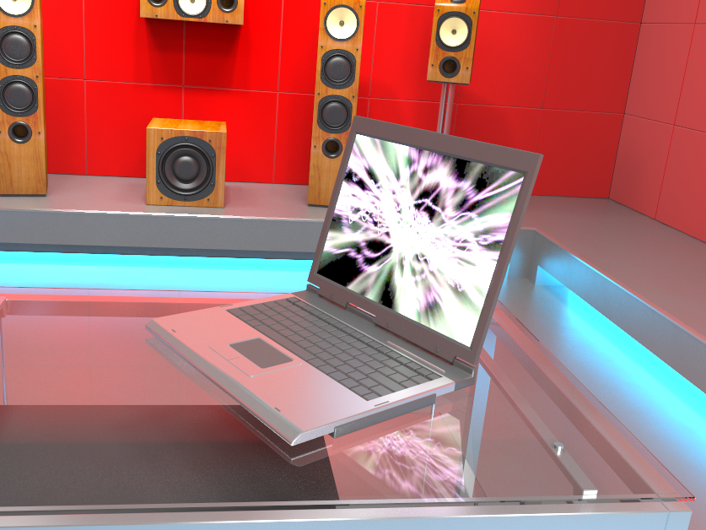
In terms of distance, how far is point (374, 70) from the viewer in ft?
13.2

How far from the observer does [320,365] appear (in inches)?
35.4

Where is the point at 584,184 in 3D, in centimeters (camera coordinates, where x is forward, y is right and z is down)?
(445, 136, -47)

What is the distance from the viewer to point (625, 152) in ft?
14.2

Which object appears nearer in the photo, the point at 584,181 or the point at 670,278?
the point at 670,278

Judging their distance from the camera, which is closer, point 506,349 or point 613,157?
point 506,349

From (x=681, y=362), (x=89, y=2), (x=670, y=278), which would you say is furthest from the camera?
(x=89, y=2)

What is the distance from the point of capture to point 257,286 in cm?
325

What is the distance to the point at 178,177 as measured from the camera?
3434mm

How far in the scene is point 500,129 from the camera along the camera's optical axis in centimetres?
426

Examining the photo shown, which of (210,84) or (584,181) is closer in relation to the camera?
(210,84)

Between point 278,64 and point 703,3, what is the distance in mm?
2121

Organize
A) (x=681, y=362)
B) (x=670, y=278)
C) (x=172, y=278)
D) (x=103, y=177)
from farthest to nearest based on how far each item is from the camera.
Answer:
(x=103, y=177), (x=172, y=278), (x=670, y=278), (x=681, y=362)

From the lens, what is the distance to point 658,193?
13.2ft

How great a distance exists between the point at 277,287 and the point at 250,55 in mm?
1375

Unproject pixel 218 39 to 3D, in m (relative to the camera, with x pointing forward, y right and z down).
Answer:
(3.85, -0.70, -1.17)

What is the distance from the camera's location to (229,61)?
3890 millimetres

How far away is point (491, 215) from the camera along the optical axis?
3.00 feet

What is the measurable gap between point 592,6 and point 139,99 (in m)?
2.51

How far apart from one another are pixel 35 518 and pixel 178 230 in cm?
276

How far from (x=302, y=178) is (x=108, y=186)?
1043 millimetres

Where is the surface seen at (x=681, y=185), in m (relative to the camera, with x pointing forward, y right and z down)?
(3.81, 1.65, -0.40)

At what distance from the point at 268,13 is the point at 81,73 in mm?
1013
